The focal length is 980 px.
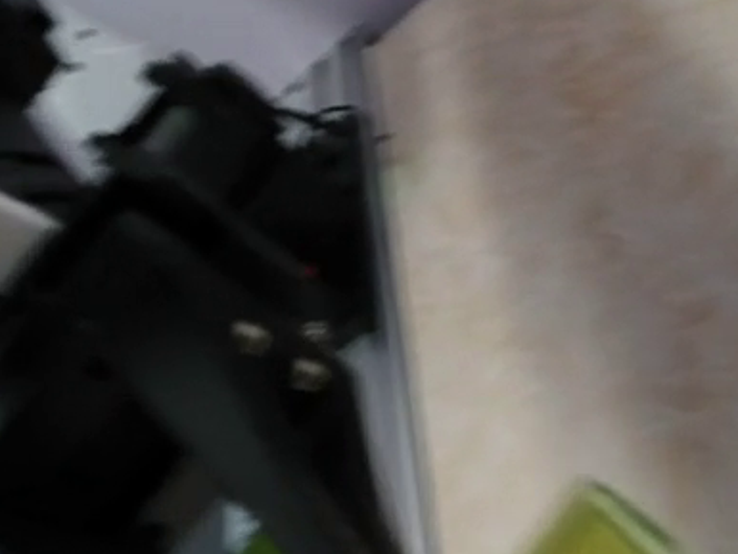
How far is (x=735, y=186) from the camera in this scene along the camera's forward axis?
0.38 meters

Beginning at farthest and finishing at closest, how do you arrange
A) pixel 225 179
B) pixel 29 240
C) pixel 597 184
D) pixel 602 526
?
pixel 225 179
pixel 597 184
pixel 29 240
pixel 602 526

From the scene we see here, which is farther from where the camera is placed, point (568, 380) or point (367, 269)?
point (367, 269)

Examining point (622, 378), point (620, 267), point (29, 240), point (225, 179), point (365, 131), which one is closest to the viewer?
point (29, 240)

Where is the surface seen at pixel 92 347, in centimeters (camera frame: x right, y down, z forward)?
(-5.0, 1.3, 17.5)

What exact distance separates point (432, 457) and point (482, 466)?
33 mm

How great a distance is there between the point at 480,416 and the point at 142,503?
0.23m

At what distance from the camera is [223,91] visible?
500 mm

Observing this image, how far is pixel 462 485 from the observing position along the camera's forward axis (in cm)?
40.7

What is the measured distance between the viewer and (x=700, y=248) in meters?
0.38

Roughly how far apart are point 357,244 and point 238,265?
36.2cm

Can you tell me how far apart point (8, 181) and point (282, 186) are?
0.32 metres

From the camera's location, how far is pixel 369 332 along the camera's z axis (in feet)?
1.69

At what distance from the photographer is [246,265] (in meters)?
0.20

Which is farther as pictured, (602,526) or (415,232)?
(415,232)

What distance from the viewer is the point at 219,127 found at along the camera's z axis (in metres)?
0.50

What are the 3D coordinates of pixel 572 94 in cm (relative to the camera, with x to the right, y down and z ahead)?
(10.5, -9.5, 49.8)

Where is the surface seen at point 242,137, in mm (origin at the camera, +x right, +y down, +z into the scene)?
(-66, -73, 505)

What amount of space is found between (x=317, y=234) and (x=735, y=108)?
251 mm

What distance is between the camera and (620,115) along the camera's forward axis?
18.09 inches

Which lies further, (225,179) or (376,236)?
(376,236)

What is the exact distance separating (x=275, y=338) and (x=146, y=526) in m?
0.06

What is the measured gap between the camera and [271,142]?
1.710ft
